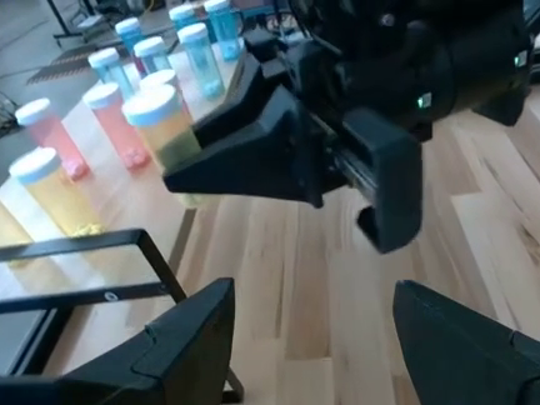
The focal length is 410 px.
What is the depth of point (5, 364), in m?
0.365
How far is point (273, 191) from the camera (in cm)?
19.6
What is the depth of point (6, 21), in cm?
474.1
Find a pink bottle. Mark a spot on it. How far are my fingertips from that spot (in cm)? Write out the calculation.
Where the fingertips would meet: at (322, 299), depth ≈ 11.0 cm
Pink bottle: at (36, 118), depth ≈ 29.3 cm
Forward = object depth - fingertip depth = 29.3 - 11.0 = 18.3 cm
Right of the fingertips ≈ -19.1 cm
Down from the fingertips ≈ -9.9 cm
Straight-line distance = √(forward² + right² + down²) = √(18.3² + (-19.1)² + (-9.9)²) = 28.2 cm
